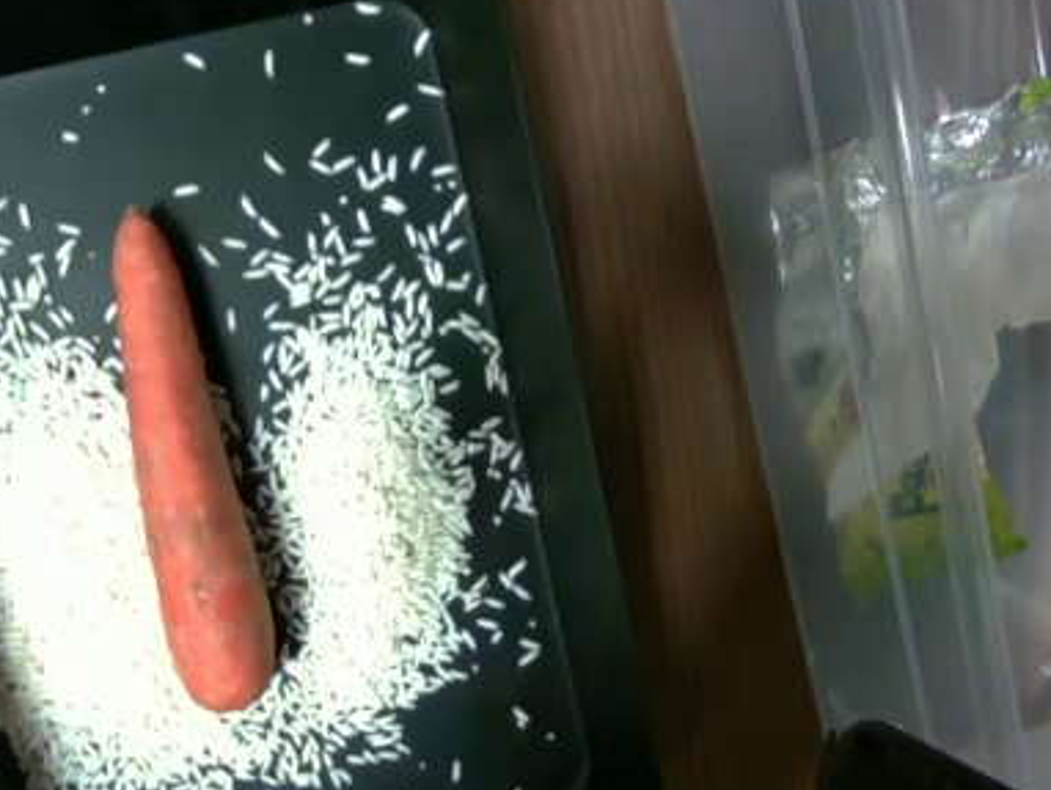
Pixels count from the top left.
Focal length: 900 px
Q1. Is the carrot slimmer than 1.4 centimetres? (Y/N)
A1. N.

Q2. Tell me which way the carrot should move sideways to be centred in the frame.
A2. right

